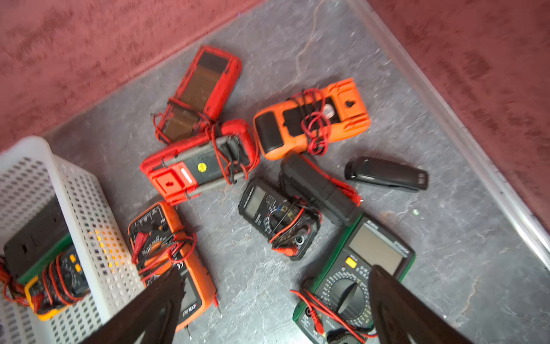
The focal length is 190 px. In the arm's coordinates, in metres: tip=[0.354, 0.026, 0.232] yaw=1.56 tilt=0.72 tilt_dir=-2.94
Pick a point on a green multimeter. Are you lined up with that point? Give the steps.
Green multimeter: pixel (369, 246)
Going straight down, the gripper lands at: (296, 240)
Gap right in the image ≈ 0.097 m
Gap up in the image ≈ -0.007 m
Image right, in the arm's axes = (cos(yaw), sin(yaw)) = (cos(1.56), sin(1.56)) = (0.011, 1.000)
Image up, in the arm's axes = (-sin(yaw), cos(yaw)) = (-1.000, 0.011)
Move = gap right * image right + gap up * image up = 0.097 * (0.011, 1.000) + (-0.007) * (-1.000, 0.011) = (0.008, 0.097) m
New position = tip + move = (0.354, 0.026) + (0.008, 0.097) = (0.362, 0.123) m
Distance to move = sqrt(0.008^2 + 0.097^2) = 0.097 m
Lined up (within 0.02 m)? 0.097 >= 0.02, so no
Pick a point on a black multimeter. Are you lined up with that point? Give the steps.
Black multimeter: pixel (266, 208)
Going straight down, the gripper lands at: (296, 240)
Gap right in the image ≈ -0.042 m
Gap up in the image ≈ 0.040 m
Image right, in the arm's axes = (cos(yaw), sin(yaw)) = (cos(1.56), sin(1.56)) = (0.011, 1.000)
Image up, in the arm's axes = (-sin(yaw), cos(yaw)) = (-1.000, 0.011)
Move = gap right * image right + gap up * image up = -0.042 * (0.011, 1.000) + 0.040 * (-1.000, 0.011) = (-0.040, -0.042) m
New position = tip + move = (0.354, 0.026) + (-0.040, -0.042) = (0.314, -0.016) m
Distance to move = sqrt((-0.040)^2 + (-0.042)^2) = 0.058 m
Lined up (within 0.02 m)? 0.058 >= 0.02, so no
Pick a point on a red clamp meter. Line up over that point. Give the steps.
Red clamp meter: pixel (197, 102)
Going straight down, the gripper lands at: (296, 240)
Gap right in the image ≈ -0.164 m
Gap up in the image ≈ 0.207 m
Image right, in the arm's axes = (cos(yaw), sin(yaw)) = (cos(1.56), sin(1.56)) = (0.011, 1.000)
Image up, in the arm's axes = (-sin(yaw), cos(yaw)) = (-1.000, 0.011)
Move = gap right * image right + gap up * image up = -0.164 * (0.011, 1.000) + 0.207 * (-1.000, 0.011) = (-0.209, -0.162) m
New position = tip + move = (0.354, 0.026) + (-0.209, -0.162) = (0.145, -0.136) m
Distance to move = sqrt((-0.209)^2 + (-0.162)^2) = 0.264 m
Lined up before moving (within 0.02 m)? 0.264 >= 0.02, so no
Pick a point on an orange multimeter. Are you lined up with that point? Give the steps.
Orange multimeter: pixel (157, 222)
Going straight down, the gripper lands at: (296, 240)
Gap right in the image ≈ -0.217 m
Gap up in the image ≈ 0.019 m
Image right, in the arm's axes = (cos(yaw), sin(yaw)) = (cos(1.56), sin(1.56)) = (0.011, 1.000)
Image up, in the arm's axes = (-sin(yaw), cos(yaw)) = (-1.000, 0.011)
Move = gap right * image right + gap up * image up = -0.217 * (0.011, 1.000) + 0.019 * (-1.000, 0.011) = (-0.021, -0.217) m
New position = tip + move = (0.354, 0.026) + (-0.021, -0.217) = (0.333, -0.191) m
Distance to move = sqrt((-0.021)^2 + (-0.217)^2) = 0.218 m
Lined up (within 0.02 m)? 0.218 >= 0.02, so no
